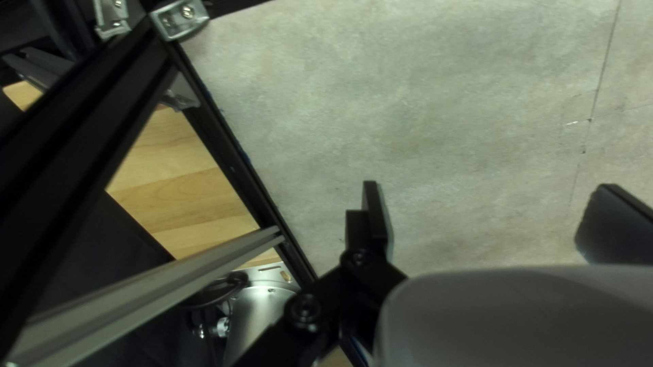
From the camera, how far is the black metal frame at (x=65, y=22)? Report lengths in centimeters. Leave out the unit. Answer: 23.7
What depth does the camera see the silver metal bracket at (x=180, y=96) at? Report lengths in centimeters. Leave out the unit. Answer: 26.2
